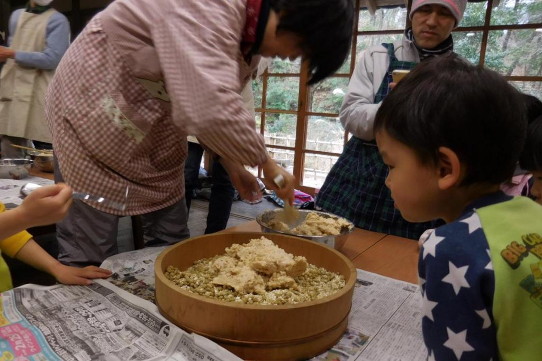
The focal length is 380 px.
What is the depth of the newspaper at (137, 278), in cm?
92.6
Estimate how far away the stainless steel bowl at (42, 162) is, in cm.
209.4
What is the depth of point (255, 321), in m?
0.643
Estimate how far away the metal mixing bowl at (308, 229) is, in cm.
110.8
